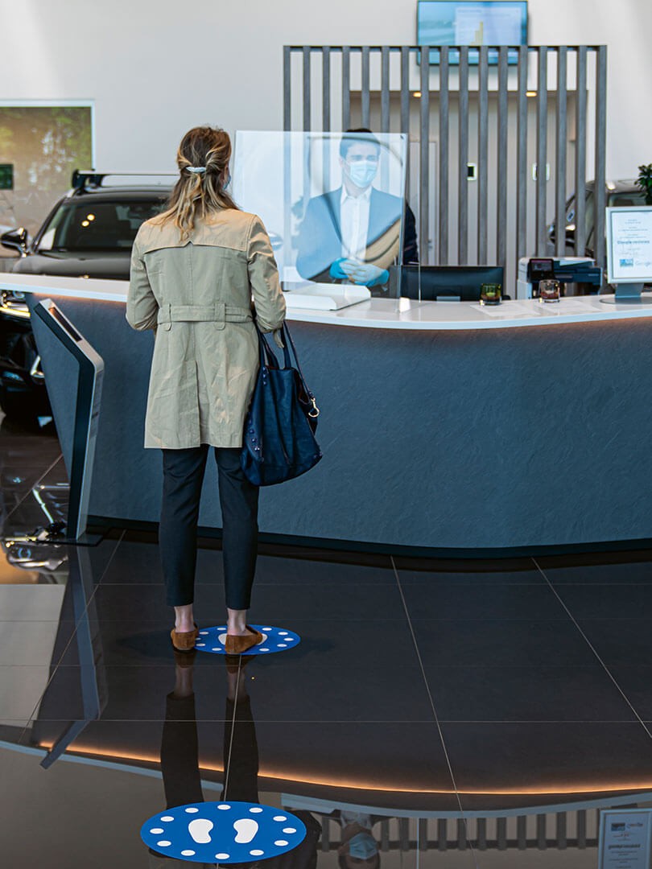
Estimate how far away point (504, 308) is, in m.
4.234
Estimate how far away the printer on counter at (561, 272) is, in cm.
513.7
